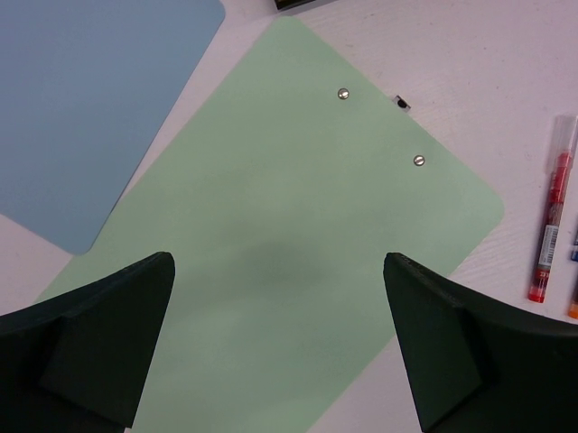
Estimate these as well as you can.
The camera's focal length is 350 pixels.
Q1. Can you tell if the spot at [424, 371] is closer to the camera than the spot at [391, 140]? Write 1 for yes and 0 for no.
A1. 1

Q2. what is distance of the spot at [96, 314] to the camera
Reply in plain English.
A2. Maybe 9.2 cm.

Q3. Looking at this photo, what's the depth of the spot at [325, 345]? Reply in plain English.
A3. The spot at [325, 345] sits about 26.4 cm away.

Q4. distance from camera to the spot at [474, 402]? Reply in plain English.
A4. The depth is 7.7 cm.

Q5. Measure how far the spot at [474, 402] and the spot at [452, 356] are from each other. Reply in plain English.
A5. Roughly 1.2 cm in a straight line.

